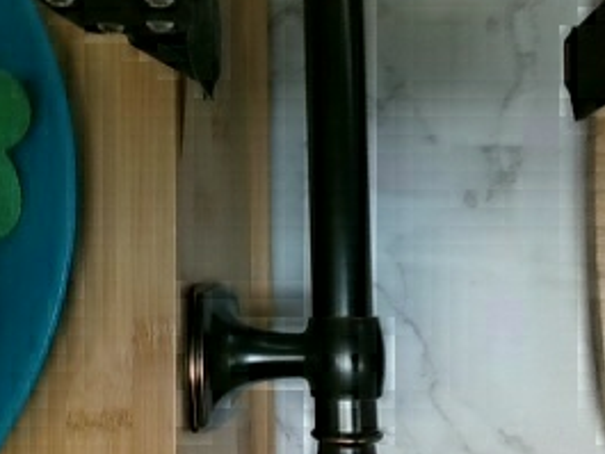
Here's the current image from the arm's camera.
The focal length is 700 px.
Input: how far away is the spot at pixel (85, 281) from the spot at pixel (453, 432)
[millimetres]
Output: Approx. 184 millimetres.
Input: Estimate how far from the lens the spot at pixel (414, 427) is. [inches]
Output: Approx. 12.6 inches.
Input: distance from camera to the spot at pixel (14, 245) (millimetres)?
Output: Approx. 210 millimetres.
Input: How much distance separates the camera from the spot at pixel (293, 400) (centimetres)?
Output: Approx. 33.0 centimetres.
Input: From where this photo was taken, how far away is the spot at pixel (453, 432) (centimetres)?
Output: Approx. 31.7 centimetres.
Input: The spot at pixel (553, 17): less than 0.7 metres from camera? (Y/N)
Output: Y.
